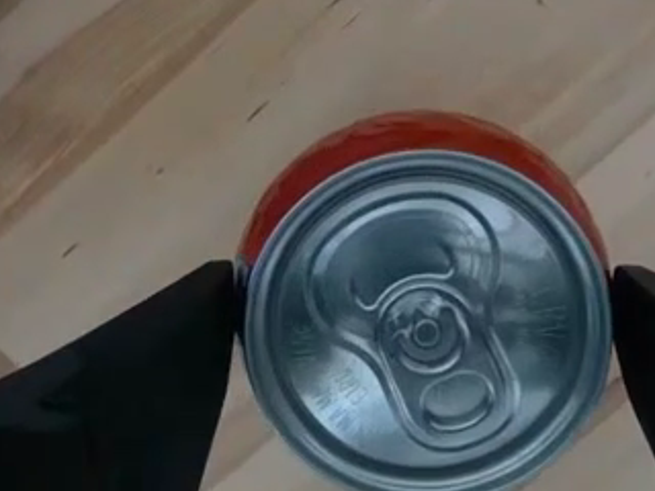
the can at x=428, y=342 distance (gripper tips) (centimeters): 1
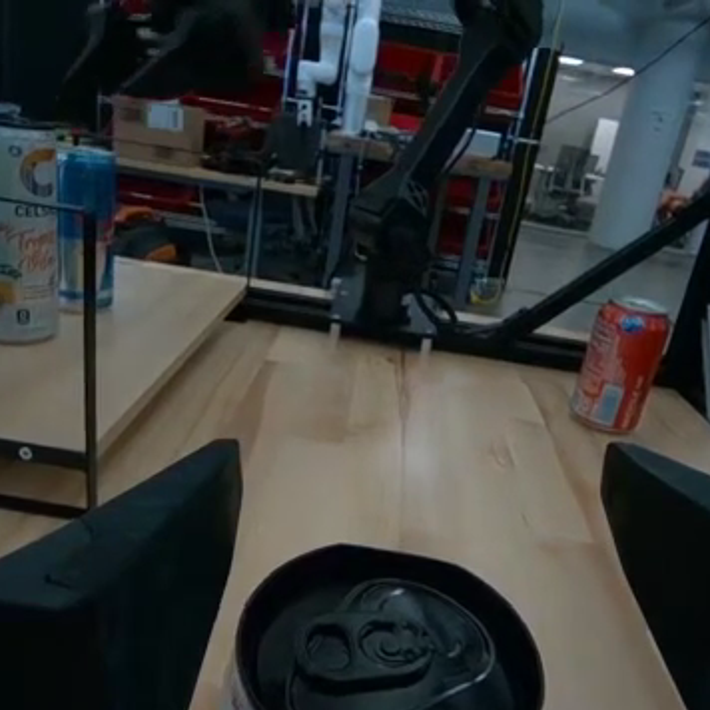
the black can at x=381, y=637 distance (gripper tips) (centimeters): 3
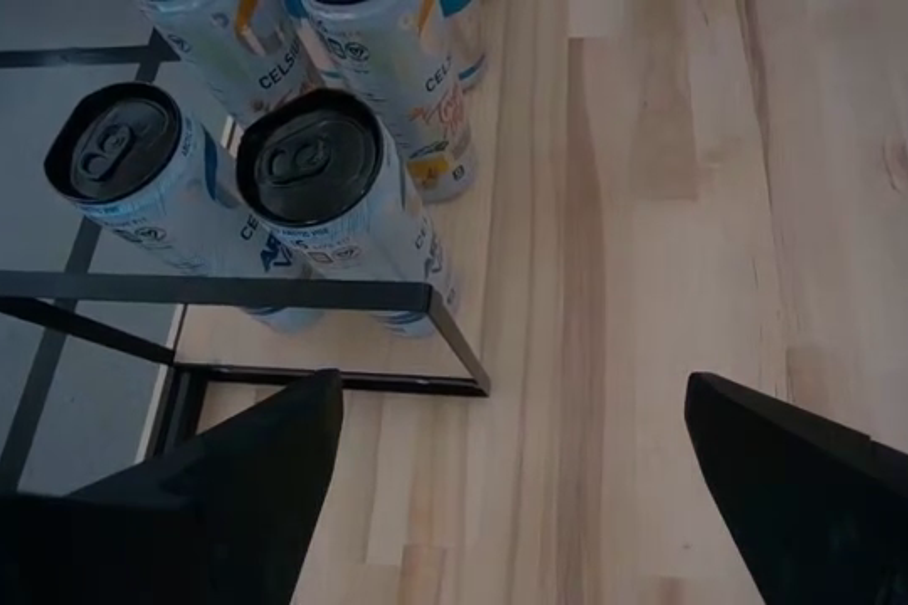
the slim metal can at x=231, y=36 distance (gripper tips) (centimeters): 23
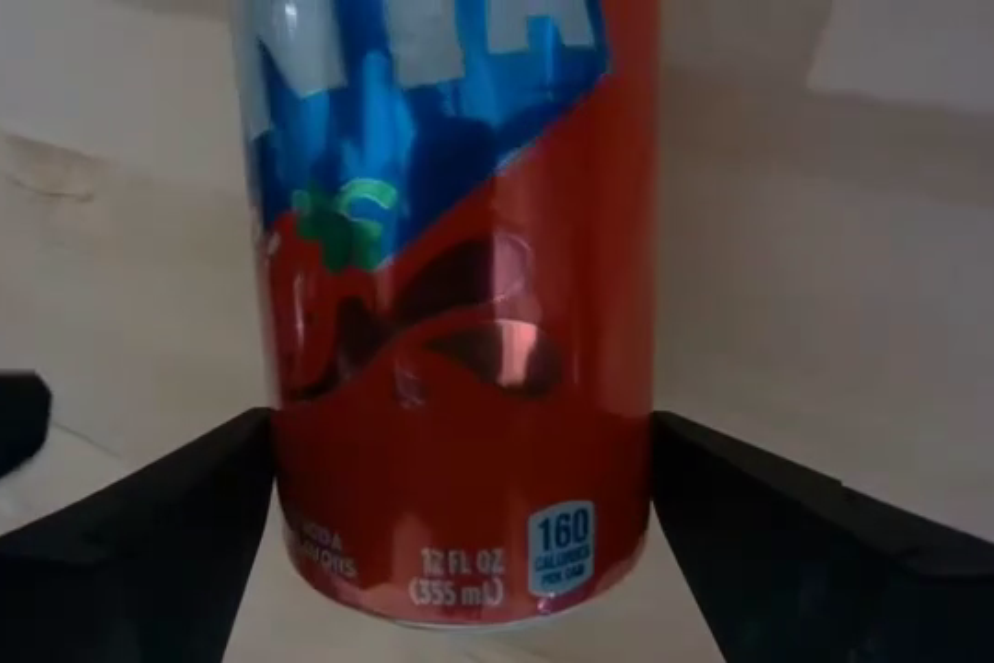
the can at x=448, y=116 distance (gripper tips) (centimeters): 6
